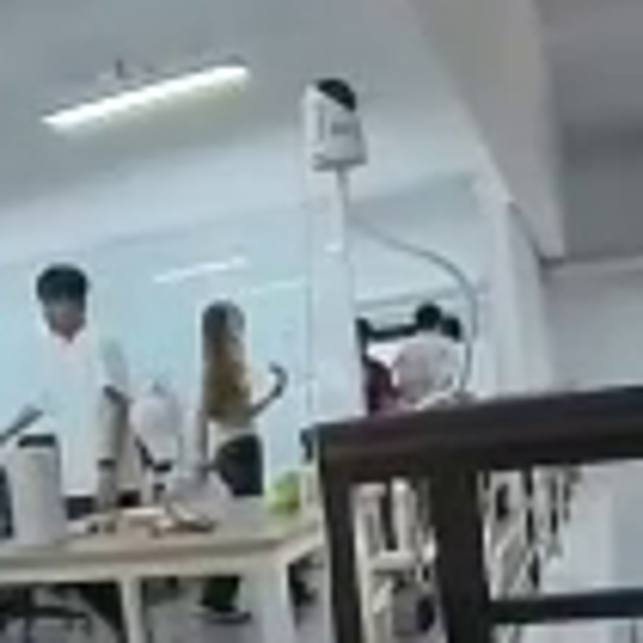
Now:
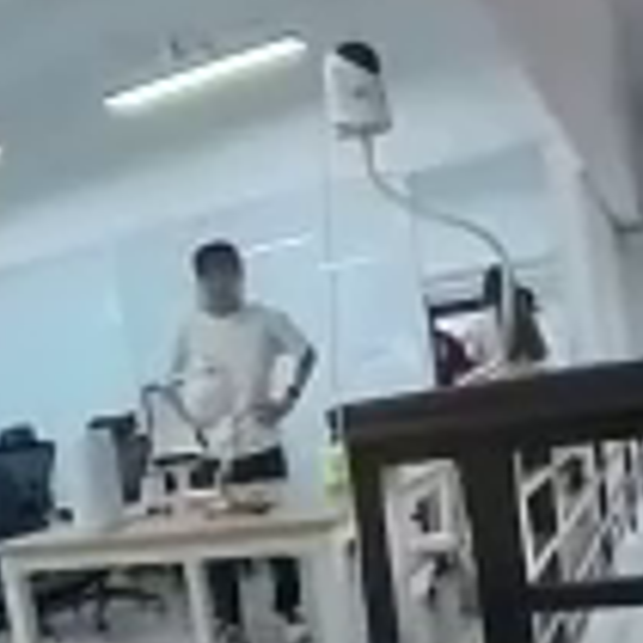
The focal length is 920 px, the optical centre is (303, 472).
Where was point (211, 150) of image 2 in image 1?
[146, 171]
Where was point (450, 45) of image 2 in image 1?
[390, 77]
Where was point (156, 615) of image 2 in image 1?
[83, 634]
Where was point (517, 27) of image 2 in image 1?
[458, 62]
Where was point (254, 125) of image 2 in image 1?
[193, 149]
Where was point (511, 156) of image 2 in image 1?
[443, 187]
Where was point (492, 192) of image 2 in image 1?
[425, 222]
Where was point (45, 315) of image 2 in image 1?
out of view
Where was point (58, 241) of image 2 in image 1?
out of view
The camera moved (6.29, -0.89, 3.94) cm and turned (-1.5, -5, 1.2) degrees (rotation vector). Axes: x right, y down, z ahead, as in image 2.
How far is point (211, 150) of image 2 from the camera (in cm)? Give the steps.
Same point in image 1: (146, 171)
Lens distortion: too large to triangulate
Estimated depth: about 563.5 cm
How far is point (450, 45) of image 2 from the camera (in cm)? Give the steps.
Same point in image 1: (390, 77)
Lens distortion: too large to triangulate
Estimated depth: about 510.4 cm
